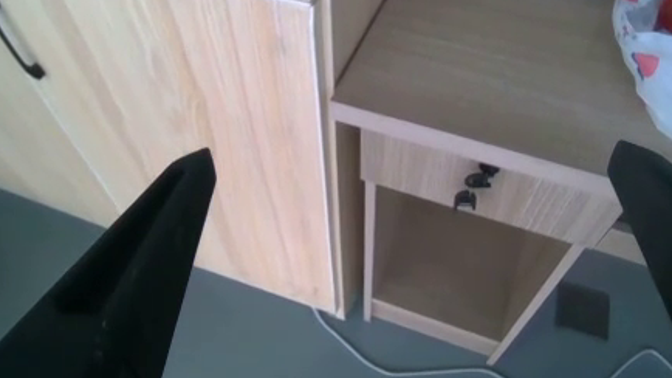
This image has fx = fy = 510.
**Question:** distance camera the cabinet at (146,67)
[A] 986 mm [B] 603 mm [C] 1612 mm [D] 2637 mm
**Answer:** B

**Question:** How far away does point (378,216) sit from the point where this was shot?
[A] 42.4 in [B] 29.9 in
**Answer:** B

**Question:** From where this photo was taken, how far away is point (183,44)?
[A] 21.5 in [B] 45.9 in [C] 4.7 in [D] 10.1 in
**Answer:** A

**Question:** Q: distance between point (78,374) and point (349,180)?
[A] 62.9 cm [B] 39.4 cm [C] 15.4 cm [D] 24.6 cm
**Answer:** A

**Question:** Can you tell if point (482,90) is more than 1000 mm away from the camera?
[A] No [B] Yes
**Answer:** A

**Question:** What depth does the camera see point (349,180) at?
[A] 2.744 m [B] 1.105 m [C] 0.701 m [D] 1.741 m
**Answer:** C

